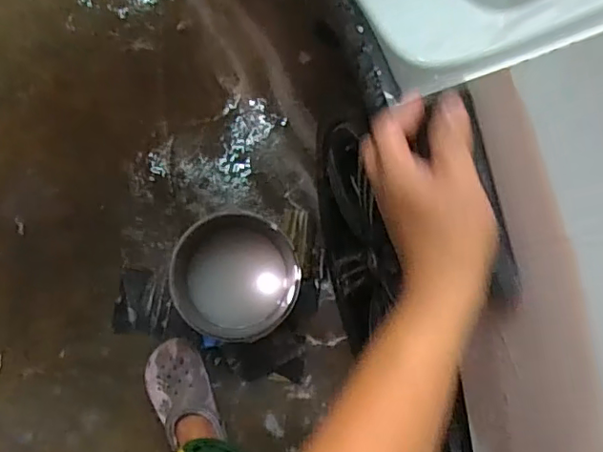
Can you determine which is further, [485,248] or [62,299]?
[62,299]

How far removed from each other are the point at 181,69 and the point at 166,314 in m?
0.556

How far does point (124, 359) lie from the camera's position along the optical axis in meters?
1.184

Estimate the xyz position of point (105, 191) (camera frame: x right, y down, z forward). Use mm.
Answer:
(-436, -77, 1229)

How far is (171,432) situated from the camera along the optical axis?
111.2 cm

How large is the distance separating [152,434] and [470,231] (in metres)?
1.071

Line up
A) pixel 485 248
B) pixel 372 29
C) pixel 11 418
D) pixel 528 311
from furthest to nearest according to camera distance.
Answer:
1. pixel 11 418
2. pixel 372 29
3. pixel 528 311
4. pixel 485 248

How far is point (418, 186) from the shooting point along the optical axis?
350mm

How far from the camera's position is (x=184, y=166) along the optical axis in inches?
49.32

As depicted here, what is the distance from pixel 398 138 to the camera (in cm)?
38.0

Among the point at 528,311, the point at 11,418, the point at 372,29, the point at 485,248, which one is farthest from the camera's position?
the point at 11,418

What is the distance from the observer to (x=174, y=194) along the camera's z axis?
124.6 centimetres

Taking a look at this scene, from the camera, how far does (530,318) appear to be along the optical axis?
14.74 inches

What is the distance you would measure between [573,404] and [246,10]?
3.811ft

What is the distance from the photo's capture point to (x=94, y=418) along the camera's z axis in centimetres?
115.9

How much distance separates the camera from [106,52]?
1.254m

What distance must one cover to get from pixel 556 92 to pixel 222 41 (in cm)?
106.6

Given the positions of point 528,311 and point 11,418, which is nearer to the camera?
point 528,311

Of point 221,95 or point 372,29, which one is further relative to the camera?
point 221,95

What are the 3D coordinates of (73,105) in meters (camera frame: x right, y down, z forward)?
(-0.510, -0.270, 1.234)

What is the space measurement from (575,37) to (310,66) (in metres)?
1.058

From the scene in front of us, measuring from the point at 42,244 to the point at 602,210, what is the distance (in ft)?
3.829

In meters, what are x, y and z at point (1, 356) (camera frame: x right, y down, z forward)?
(-0.640, 0.278, 1.170)
